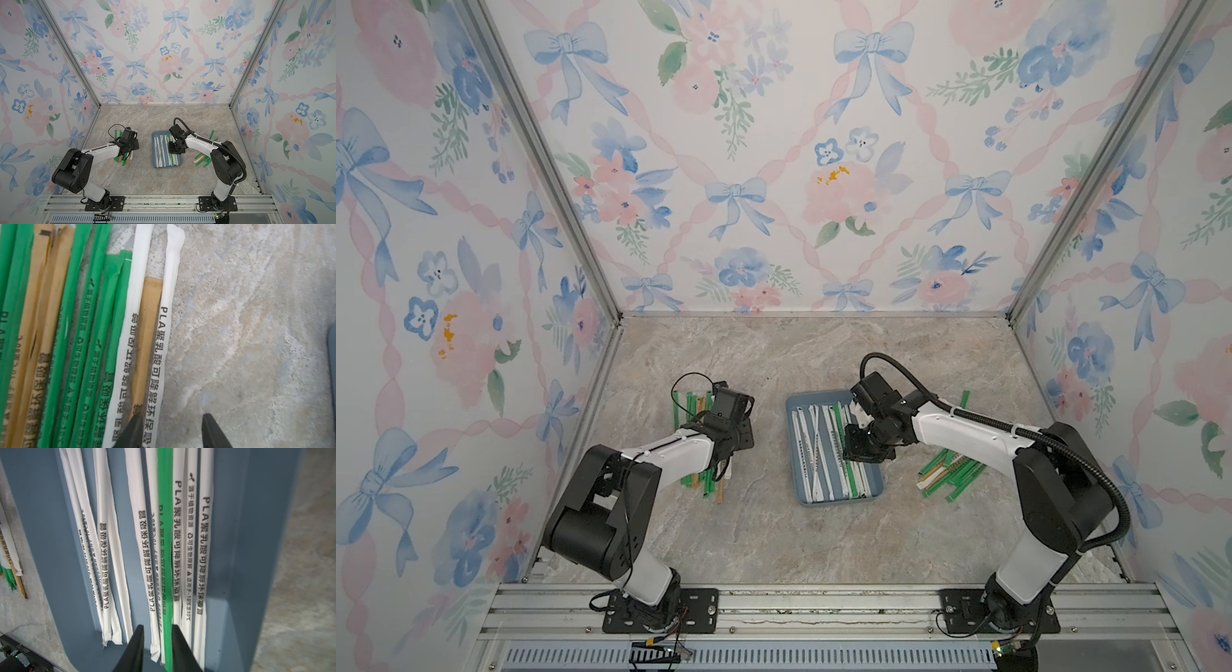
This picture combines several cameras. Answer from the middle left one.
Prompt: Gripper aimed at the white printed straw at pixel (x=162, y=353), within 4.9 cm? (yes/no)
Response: yes

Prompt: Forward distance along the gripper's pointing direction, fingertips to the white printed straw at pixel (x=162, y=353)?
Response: 3 cm

